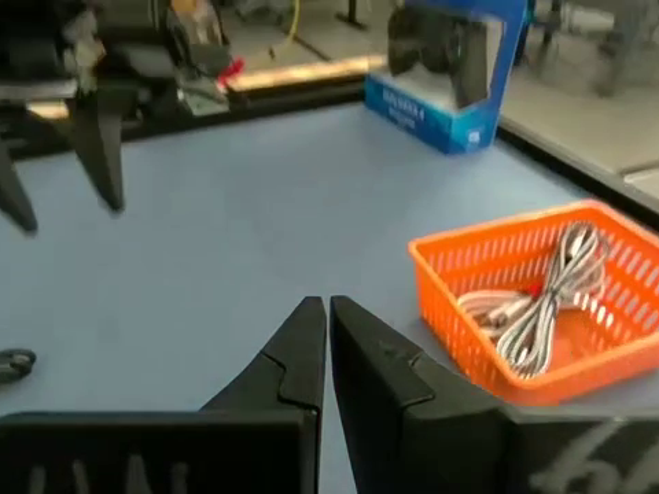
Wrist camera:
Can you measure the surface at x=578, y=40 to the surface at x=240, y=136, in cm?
351.5
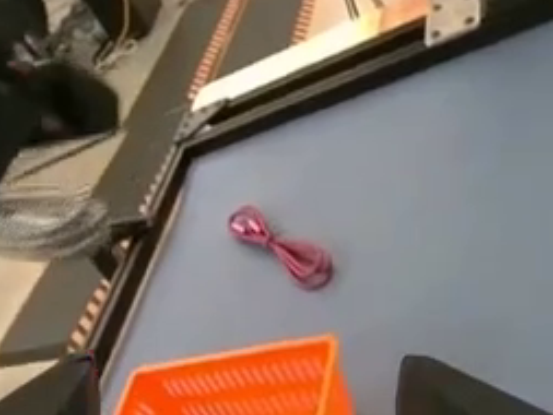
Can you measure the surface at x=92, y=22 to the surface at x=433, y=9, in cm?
428.6
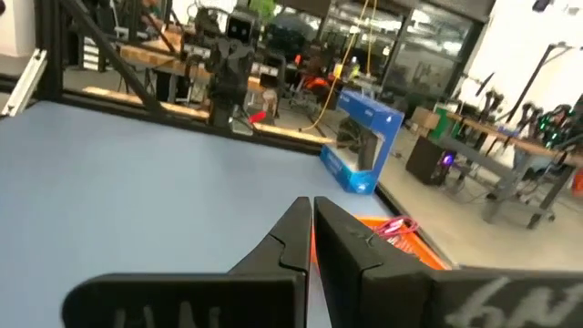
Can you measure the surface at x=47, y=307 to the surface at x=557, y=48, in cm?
450.9
